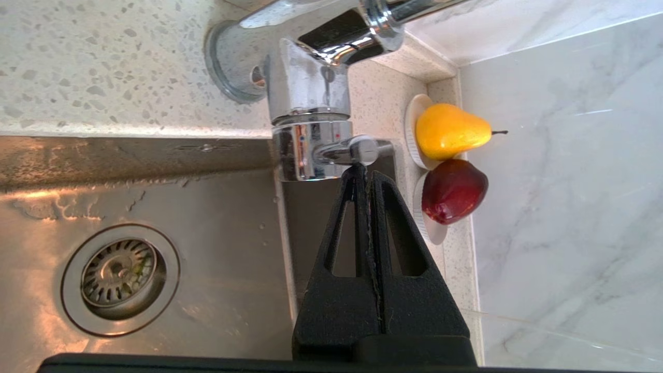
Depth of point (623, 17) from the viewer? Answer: 38.3cm
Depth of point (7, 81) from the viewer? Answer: 12.9cm
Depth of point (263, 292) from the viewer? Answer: 49.1cm
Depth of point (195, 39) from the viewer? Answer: 19.9cm
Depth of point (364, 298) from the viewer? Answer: 7.9cm
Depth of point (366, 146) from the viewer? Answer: 15.1cm
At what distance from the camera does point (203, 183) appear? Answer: 43.5cm
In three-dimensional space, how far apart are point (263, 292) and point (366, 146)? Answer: 39.8cm
